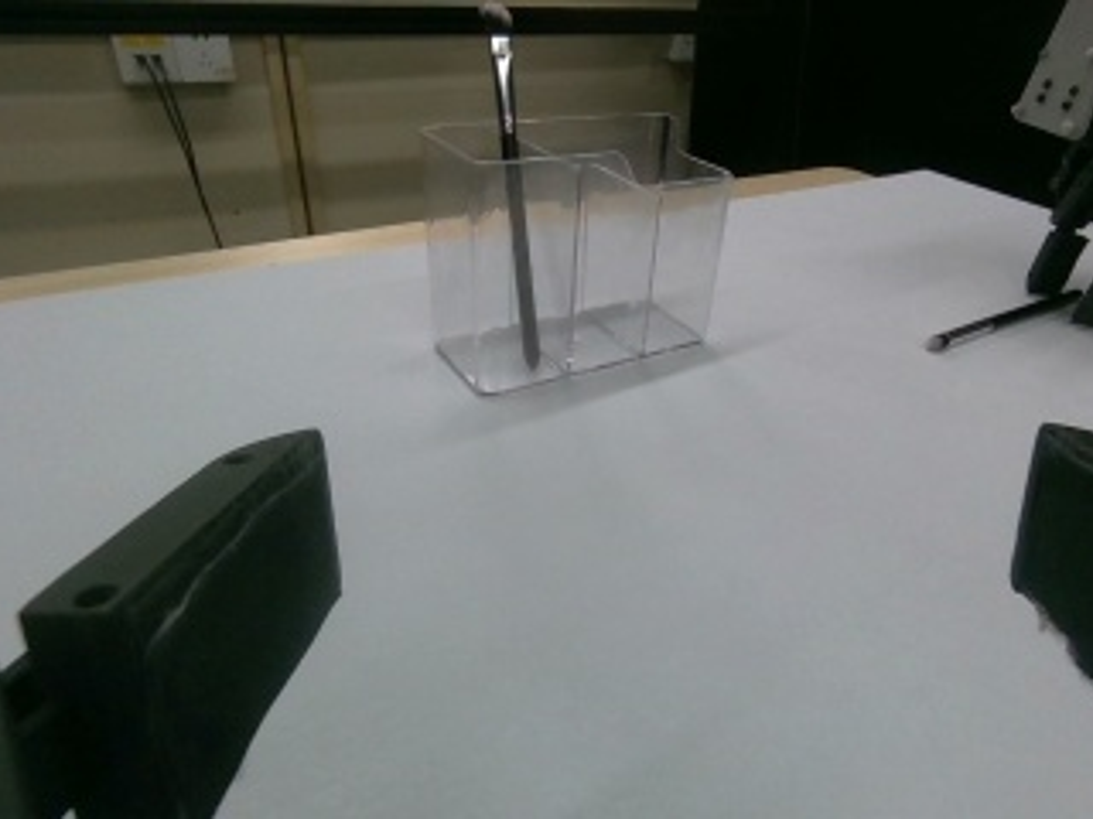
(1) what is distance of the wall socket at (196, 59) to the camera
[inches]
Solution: 48.2 inches.
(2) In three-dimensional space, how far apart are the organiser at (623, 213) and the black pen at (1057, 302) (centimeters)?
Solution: 29.8 centimeters.
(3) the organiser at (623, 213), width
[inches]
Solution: 5.2 inches.
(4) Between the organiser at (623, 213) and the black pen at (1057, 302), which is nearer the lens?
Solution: The organiser.
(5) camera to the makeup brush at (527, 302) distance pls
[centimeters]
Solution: 30.4 centimeters.
